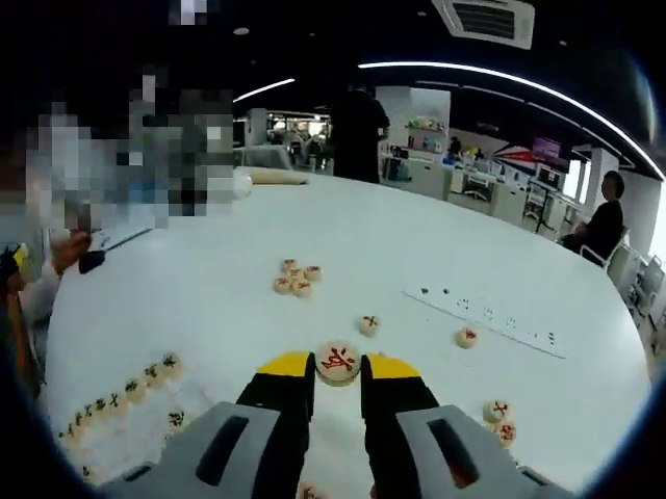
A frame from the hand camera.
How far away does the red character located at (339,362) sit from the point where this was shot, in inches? 4.3 inches, roughly.
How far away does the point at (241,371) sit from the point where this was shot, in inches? 7.1 inches, roughly.
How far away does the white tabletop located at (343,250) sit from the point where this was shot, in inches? 15.8 inches, roughly.
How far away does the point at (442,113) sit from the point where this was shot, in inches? 113.3 inches, roughly.
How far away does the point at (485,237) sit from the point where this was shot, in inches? 19.1 inches, roughly.
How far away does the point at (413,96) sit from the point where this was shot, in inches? 121.3 inches, roughly.
